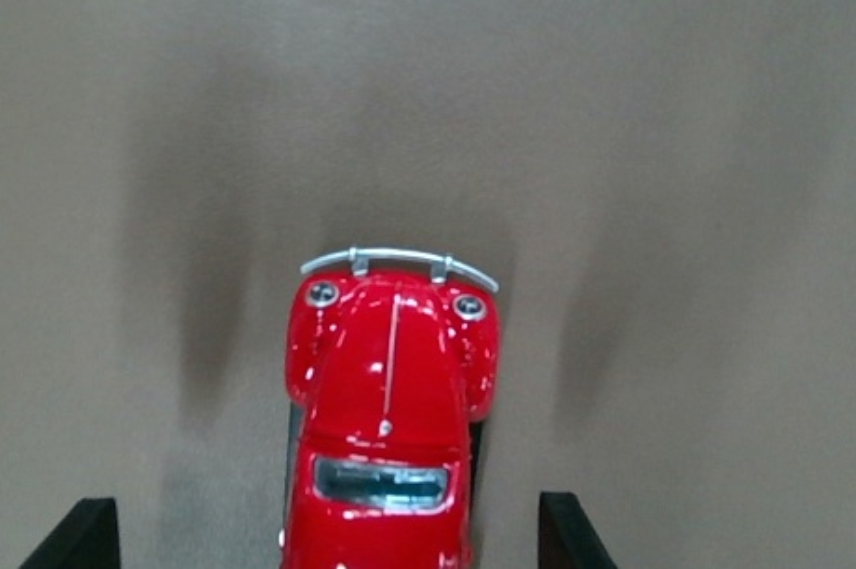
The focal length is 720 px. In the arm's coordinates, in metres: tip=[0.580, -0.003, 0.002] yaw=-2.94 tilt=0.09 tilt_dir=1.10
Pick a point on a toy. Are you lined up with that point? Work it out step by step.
Toy: at (391, 356)
Spot straight below the gripper: (332, 511)
Offset right in the image ≈ 0.015 m
Offset up in the image ≈ 0.042 m
Image right, in the arm's axes = (cos(yaw), sin(yaw)) = (cos(-2.94), sin(-2.94)) = (-0.980, -0.200)
Image up, in the arm's axes = (-sin(yaw), cos(yaw)) = (0.200, -0.980)
Move = offset right * image right + offset up * image up = 0.015 * (-0.980, -0.200) + 0.042 * (0.200, -0.980) = (-0.006, -0.044) m
Goal = tip + move = (0.580, -0.003) + (-0.006, -0.044) = (0.574, -0.047) m
Distance to move = sqrt((-0.006)^2 + (-0.044)^2) = 0.044 m
Lined up (within 0.02 m)? 0.044 >= 0.02, so no
